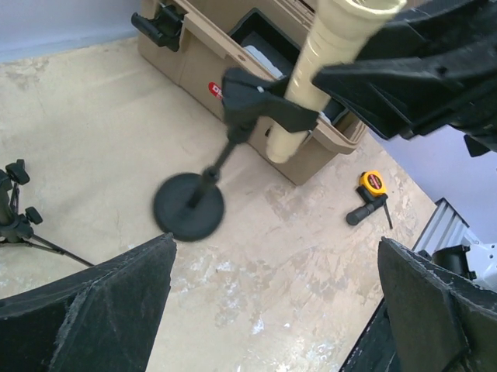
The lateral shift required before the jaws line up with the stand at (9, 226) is 0.29 metres left.
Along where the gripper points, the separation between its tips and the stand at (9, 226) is 0.12 metres.
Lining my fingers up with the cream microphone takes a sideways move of 0.04 metres right.
